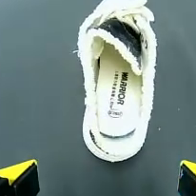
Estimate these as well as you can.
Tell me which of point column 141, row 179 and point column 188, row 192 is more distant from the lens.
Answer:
point column 141, row 179
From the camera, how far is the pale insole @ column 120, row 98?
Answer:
approximately 249 millimeters
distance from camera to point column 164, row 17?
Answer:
approximately 356 millimeters
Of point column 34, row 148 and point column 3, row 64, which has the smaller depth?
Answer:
point column 34, row 148
